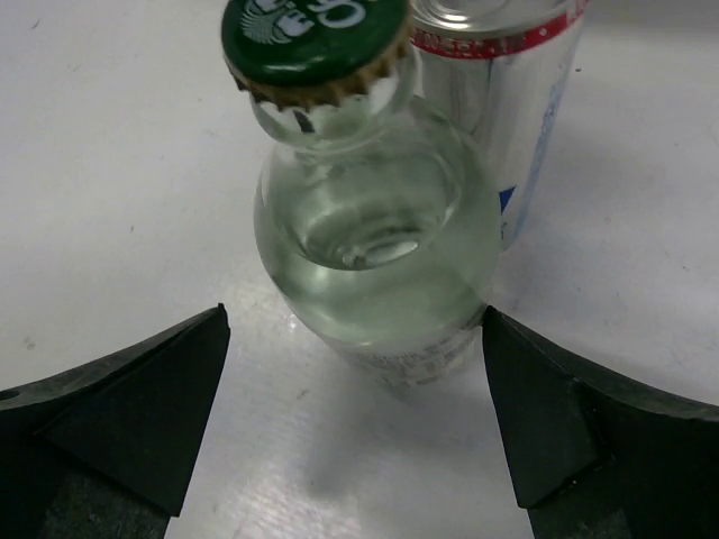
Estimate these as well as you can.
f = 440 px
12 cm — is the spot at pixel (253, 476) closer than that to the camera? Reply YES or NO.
NO
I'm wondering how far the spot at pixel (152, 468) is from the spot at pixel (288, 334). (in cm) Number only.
12.2
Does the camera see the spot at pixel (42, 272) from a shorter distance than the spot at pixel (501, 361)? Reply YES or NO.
NO
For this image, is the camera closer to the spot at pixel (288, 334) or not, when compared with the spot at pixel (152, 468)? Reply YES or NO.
NO
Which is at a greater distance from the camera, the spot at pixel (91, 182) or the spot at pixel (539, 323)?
spot at pixel (91, 182)
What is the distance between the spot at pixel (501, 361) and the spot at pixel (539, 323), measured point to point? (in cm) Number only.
8.4
